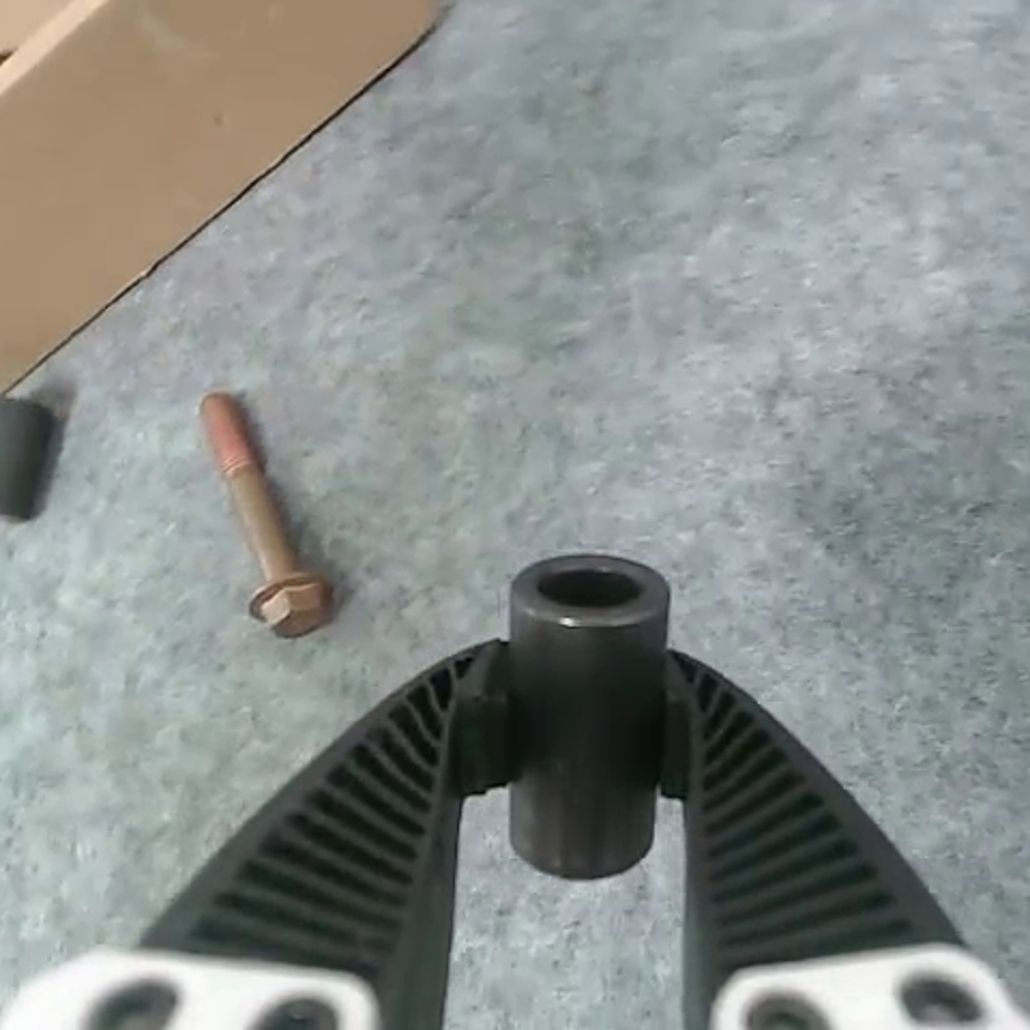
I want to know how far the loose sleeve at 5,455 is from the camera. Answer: 0.272 m
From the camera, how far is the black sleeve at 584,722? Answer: 0.104 m
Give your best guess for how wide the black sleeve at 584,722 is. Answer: 0.017 m
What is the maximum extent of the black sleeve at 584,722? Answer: 0.039 m
